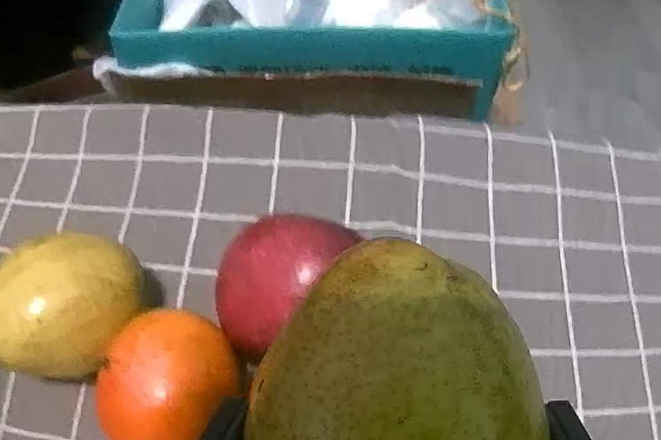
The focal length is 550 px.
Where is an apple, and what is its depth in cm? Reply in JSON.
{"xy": [273, 262], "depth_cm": 19.9}
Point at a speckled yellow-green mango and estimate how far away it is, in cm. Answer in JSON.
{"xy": [396, 417], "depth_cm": 8.3}
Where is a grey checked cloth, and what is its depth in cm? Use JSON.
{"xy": [649, 278], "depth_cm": 29.0}
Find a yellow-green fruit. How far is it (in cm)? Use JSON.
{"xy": [48, 310], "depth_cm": 18.2}
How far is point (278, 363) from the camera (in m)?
0.097
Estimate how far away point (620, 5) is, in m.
1.263
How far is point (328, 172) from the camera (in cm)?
28.8
